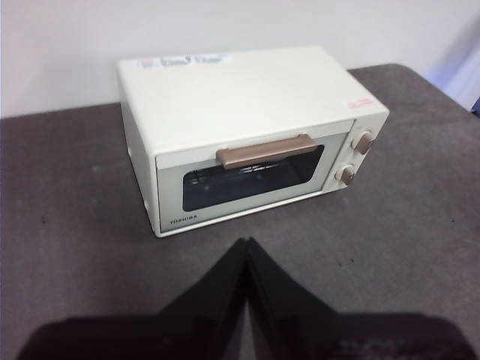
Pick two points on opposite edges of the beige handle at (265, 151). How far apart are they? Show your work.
True size ≈ 13.2 cm
Opposite edges: (218, 160), (314, 142)
Size in pixels = √((314 - 218)² + (160 - 142)²) = 98 px
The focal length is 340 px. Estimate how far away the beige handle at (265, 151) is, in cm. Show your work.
Depth = focal length × true size / size in pixels = 340 × 13.2 / 98 = 45.8 cm
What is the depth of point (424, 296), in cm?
54.4
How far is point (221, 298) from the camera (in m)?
0.086
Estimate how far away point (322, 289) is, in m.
0.526
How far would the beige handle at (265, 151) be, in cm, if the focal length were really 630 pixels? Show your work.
Depth = focal length × true size / size in pixels = 630 × 13.2 / 98 = 84.9 cm
